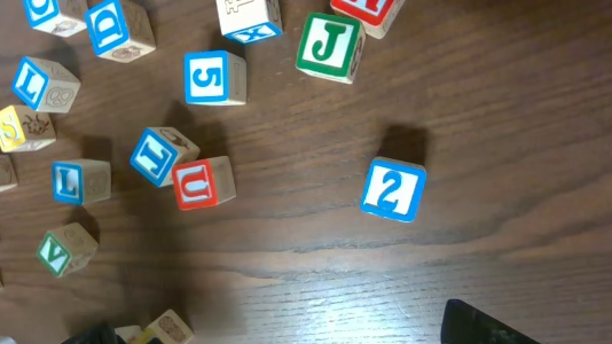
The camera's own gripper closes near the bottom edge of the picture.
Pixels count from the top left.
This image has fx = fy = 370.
Prompt: For alignment with the pale yellow-faced cube @ <24, 131>, would you move the gripper left or right?
Response: Left.

Prompt: How far ahead, along the approach direction, is the pale yellow-faced cube @ <24, 131> from the gripper fingers? No need to be exact.
Response: 21 cm or so.

